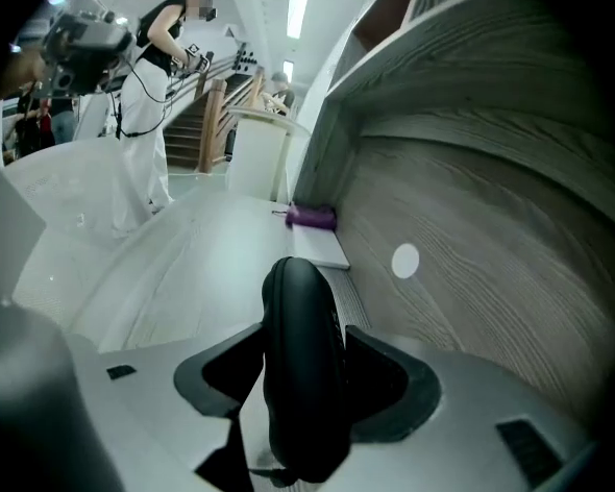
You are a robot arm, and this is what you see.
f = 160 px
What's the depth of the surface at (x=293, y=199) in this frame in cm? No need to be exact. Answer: 45 cm
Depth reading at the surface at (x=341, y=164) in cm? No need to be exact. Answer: 41 cm
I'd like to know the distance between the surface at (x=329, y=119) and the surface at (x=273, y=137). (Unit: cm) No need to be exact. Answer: 59 cm
